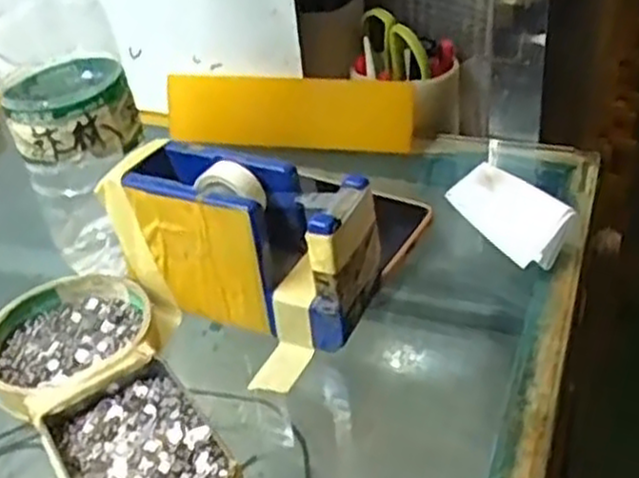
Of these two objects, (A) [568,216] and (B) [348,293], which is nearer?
(B) [348,293]

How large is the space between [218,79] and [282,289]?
24.3 centimetres

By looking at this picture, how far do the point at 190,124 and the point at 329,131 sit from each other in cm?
10.9

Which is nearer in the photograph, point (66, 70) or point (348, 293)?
point (348, 293)

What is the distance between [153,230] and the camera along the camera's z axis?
15.28 inches

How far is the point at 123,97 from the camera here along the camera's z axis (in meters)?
0.407

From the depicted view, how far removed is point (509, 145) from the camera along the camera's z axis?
535 mm

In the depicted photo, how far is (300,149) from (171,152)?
165 millimetres

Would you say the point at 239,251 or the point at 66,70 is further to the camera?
the point at 66,70

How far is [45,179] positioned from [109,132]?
45 millimetres

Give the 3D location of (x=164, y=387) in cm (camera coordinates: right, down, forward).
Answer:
(-7.3, 6.9, 36.5)

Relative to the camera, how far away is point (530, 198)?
0.417m

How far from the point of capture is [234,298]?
1.280 ft

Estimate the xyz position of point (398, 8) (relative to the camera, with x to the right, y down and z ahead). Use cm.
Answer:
(6.6, -19.3, 62.1)

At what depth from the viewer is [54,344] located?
0.395 meters

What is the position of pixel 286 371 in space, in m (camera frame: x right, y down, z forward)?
(-0.016, 0.065, 0.377)

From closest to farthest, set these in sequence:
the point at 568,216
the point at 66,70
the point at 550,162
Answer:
the point at 568,216
the point at 66,70
the point at 550,162

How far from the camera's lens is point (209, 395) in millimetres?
570

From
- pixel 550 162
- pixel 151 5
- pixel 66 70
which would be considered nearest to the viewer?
pixel 66 70

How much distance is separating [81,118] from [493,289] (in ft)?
1.268

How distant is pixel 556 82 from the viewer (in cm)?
57.9

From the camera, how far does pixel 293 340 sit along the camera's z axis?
0.386 meters

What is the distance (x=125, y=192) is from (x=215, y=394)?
23.3cm
